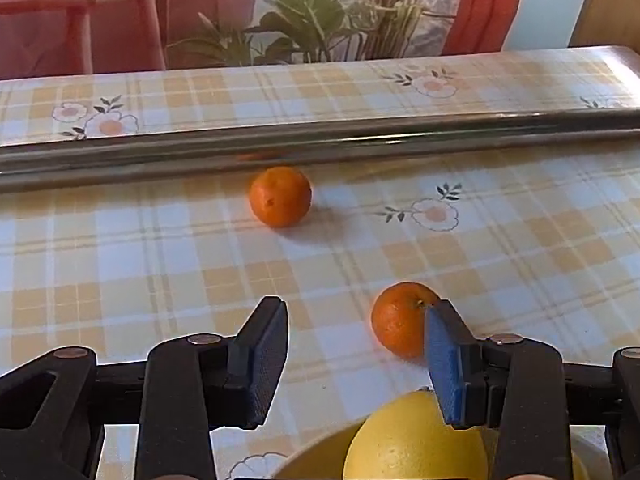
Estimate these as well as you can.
Prompt: Should I advise someone starting from the tangerine near 280,196 to search to the left in the image for the long metal pole near 60,163?
Response: yes

Prompt: Ignoring the half of the frame that the long metal pole near 60,163 is missing from, which half remains to look at, right or left?
Response: left

